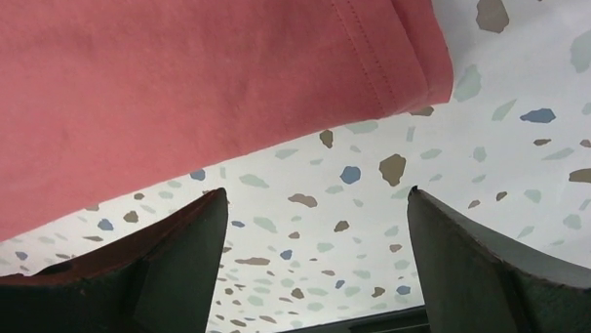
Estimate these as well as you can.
How far is the cloth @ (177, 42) from the end of the gripper fingers (centimeters)?
About 9.5 cm from the cloth.
